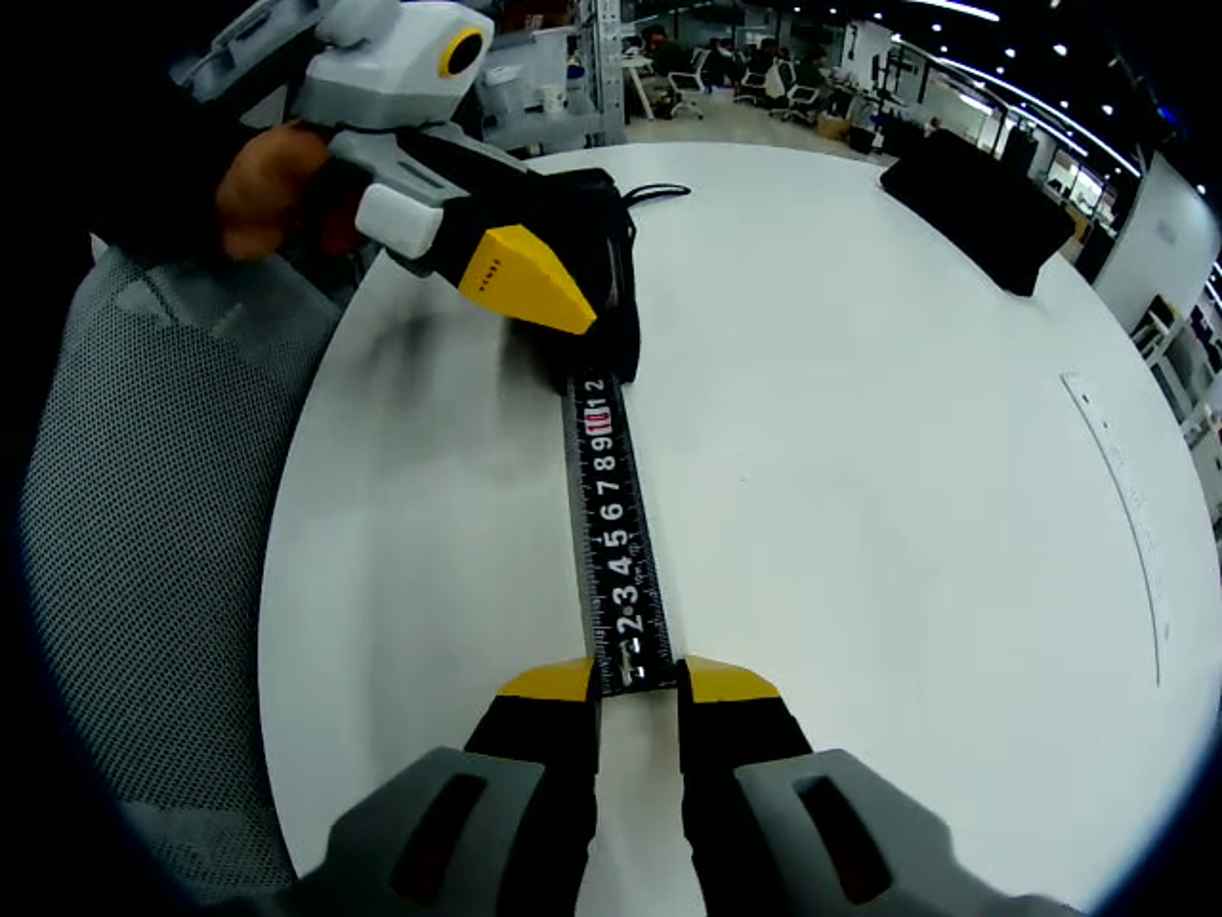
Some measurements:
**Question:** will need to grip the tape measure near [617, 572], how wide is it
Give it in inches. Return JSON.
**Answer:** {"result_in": 1.0}

